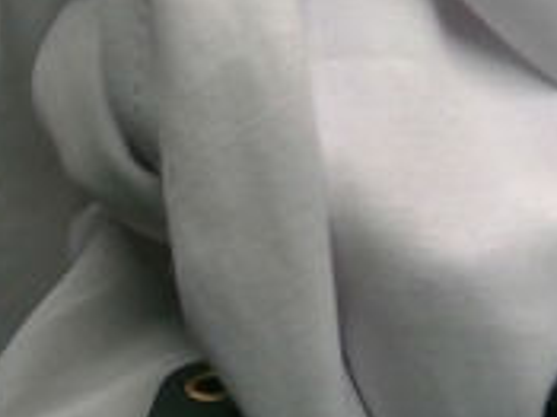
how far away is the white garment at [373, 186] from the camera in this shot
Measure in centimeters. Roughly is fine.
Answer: 7 centimeters
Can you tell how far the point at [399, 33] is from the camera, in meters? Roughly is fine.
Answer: 0.08 meters
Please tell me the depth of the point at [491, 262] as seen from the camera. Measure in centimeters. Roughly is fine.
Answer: 7 centimeters
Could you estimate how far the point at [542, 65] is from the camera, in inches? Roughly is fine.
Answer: 3 inches
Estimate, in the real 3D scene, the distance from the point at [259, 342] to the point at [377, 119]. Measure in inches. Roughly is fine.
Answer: 1 inch
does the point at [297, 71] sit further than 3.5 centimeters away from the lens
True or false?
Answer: true
